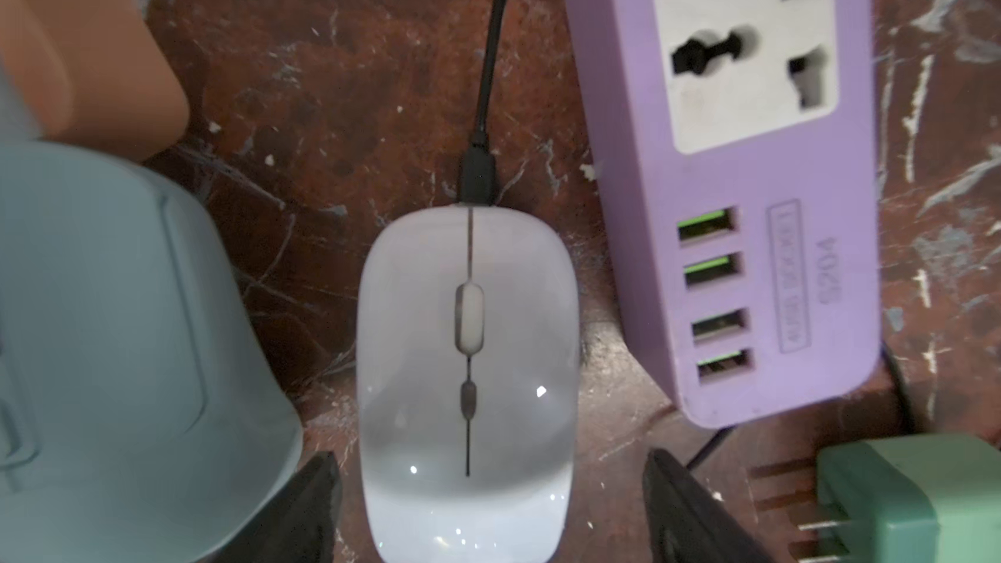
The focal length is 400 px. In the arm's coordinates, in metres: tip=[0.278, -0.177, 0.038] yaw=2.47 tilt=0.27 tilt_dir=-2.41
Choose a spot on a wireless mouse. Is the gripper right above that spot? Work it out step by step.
Wireless mouse: at (467, 385)
Going straight down, the gripper lands at: (490, 458)
Offset right in the image ≈ -0.005 m
Offset up in the image ≈ 0.019 m
Image right, in the arm's axes = (cos(yaw), sin(yaw)) = (cos(2.47), sin(2.47)) = (-0.783, 0.622)
Image up, in the arm's axes = (-sin(yaw), cos(yaw)) = (-0.622, -0.783)
Move = offset right × image right + offset up × image up = -0.005 × (-0.783, 0.622) + 0.019 × (-0.622, -0.783) = (-0.008, -0.018) m
New position = tip + move = (0.278, -0.177) + (-0.008, -0.018) = (0.270, -0.195) m
Length of the move = √((-0.008)² + (-0.018)²) = 0.01970 m
Lined up (within 0.02 m)? 0.01970 < 0.02, so yes
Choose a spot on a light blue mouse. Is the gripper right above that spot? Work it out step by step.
Light blue mouse: at (82, 354)
Going straight down, the gripper lands at: (490, 458)
Offset right in the image ≈ -0.070 m
Offset up in the image ≈ 0.039 m
Image right, in the arm's axes = (cos(yaw), sin(yaw)) = (cos(2.47), sin(2.47)) = (-0.783, 0.622)
Image up, in the arm's axes = (-sin(yaw), cos(yaw)) = (-0.622, -0.783)
Move = offset right × image right + offset up × image up = -0.070 × (-0.783, 0.622) + 0.039 × (-0.622, -0.783) = (0.031, -0.074) m
New position = tip + move = (0.278, -0.177) + (0.031, -0.074) = (0.309, -0.251) m
Length of the move = √(0.031² + (-0.074)²) = 0.080 m
Lined up (within 0.02 m)? 0.080 ≥ 0.02, so no
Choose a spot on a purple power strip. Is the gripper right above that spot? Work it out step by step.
Purple power strip: at (724, 171)
Going straight down, the gripper lands at: (490, 458)
Offset right in the image ≈ 0.048 m
Offset up in the image ≈ 0.066 m
Image right, in the arm's axes = (cos(yaw), sin(yaw)) = (cos(2.47), sin(2.47)) = (-0.783, 0.622)
Image up, in the arm's axes = (-sin(yaw), cos(yaw)) = (-0.622, -0.783)
Move = offset right × image right + offset up × image up = 0.048 × (-0.783, 0.622) + 0.066 × (-0.622, -0.783) = (-0.079, -0.022) m
New position = tip + move = (0.278, -0.177) + (-0.079, -0.022) = (0.199, -0.199) m
Length of the move = √((-0.079)² + (-0.022)²) = 0.082 m
Lined up (within 0.02 m)? 0.082 ≥ 0.02, so no
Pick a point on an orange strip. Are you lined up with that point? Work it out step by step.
Orange strip: at (51, 17)
Going straight down, the gripper lands at: (490, 458)
Offset right in the image ≈ -0.083 m
Offset up in the image ≈ 0.093 m
Image right, in the arm's axes = (cos(yaw), sin(yaw)) = (cos(2.47), sin(2.47)) = (-0.783, 0.622)
Image up, in the arm's axes = (-sin(yaw), cos(yaw)) = (-0.622, -0.783)
Move = offset right × image right + offset up × image up = -0.083 × (-0.783, 0.622) + 0.093 × (-0.622, -0.783) = (0.007, -0.124) m
New position = tip + move = (0.278, -0.177) + (0.007, -0.124) = (0.285, -0.301) m
Length of the move = √(0.007² + (-0.124)²) = 0.124 m
Lined up (within 0.02 m)? 0.124 ≥ 0.02, so no
